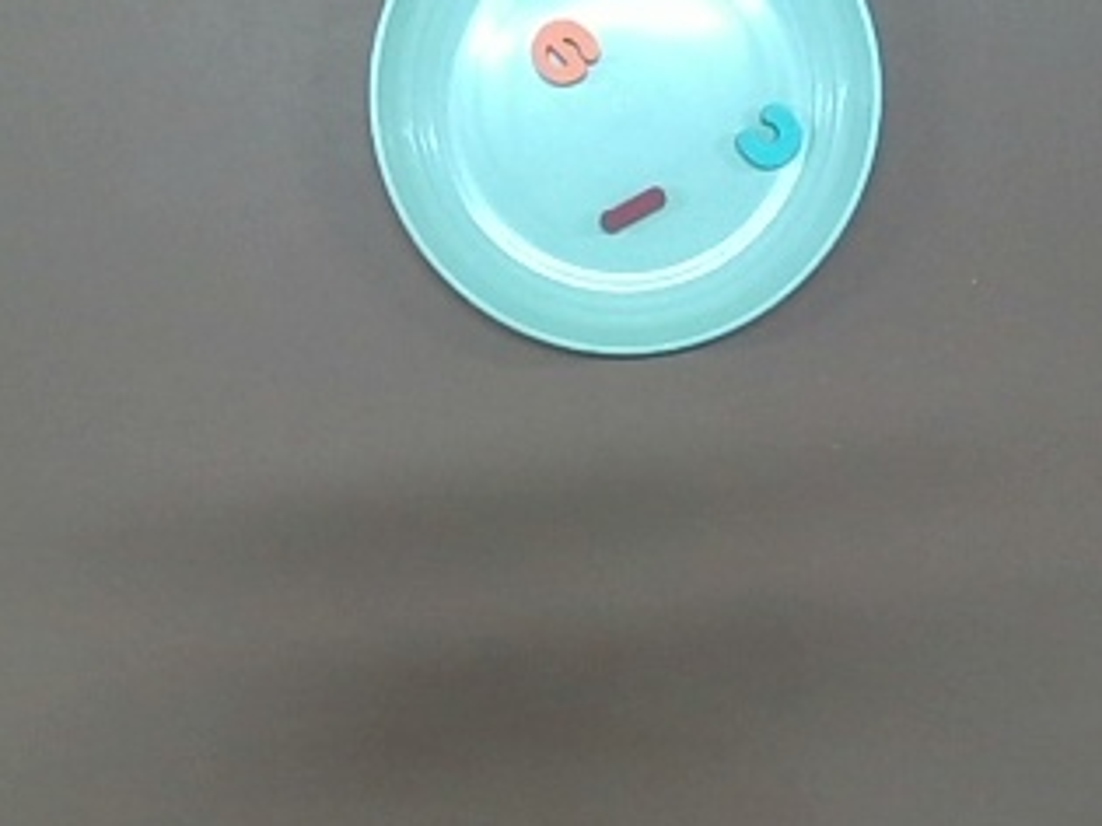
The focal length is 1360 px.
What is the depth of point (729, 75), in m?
0.54
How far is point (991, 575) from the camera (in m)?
0.58
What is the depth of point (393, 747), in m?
0.59
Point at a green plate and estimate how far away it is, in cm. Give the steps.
Position in the image: (488, 218)
Edges: (369, 94), (883, 94)
Size in the image = 883 - 369 = 514 px
True size ≈ 19.9 cm
Distance from the camera = focal length × true size / size in the image = 1360 × 19.9 / 514 = 52.7 cm
